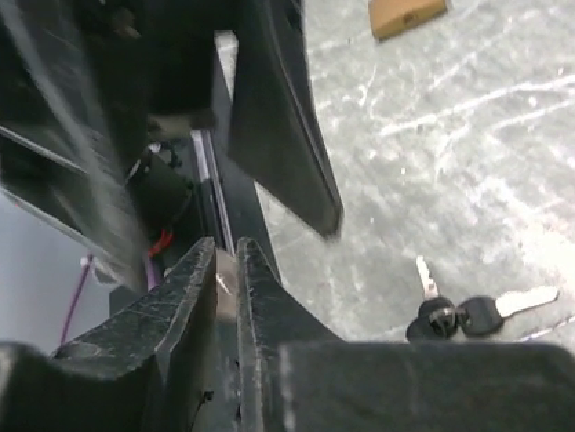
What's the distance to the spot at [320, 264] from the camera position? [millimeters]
about 403 mm
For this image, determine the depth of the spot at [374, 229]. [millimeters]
about 394 mm
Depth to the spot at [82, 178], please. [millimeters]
about 163 mm
